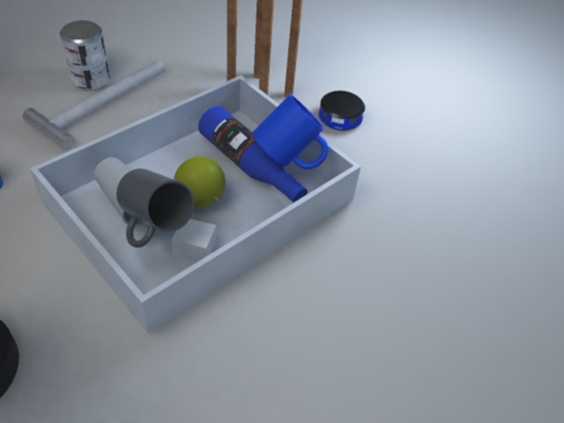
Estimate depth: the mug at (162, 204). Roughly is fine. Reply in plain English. The camera is separated from the mug at (162, 204) by 33 inches.
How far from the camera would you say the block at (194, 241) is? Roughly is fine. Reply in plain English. From where the picture was taken, the block at (194, 241) is about 33 inches away.
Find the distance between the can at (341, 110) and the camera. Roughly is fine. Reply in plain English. The camera sees the can at (341, 110) at a depth of 42 inches.
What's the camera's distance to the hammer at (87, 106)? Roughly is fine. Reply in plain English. From the viewpoint of this photo, the hammer at (87, 106) is 41 inches away.
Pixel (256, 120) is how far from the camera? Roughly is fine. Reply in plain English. By my estimate, pixel (256, 120) is 42 inches from the camera.
